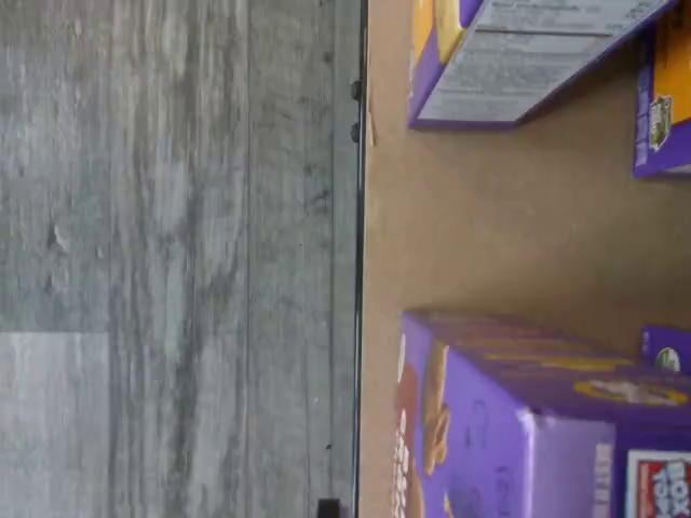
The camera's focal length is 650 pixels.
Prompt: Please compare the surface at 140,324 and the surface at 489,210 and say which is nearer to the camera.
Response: The surface at 489,210.

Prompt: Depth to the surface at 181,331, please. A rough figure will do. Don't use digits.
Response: Thirty-seven centimetres.

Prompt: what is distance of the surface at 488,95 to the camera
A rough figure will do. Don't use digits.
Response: Twenty-three centimetres.

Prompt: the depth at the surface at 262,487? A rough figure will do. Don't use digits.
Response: Thirty-seven centimetres.

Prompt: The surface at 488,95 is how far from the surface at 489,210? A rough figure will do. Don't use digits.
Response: Eight centimetres.

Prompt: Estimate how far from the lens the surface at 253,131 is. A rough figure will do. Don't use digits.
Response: Thirty-seven centimetres.

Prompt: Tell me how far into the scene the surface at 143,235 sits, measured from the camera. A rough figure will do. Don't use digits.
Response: Thirty-six centimetres.

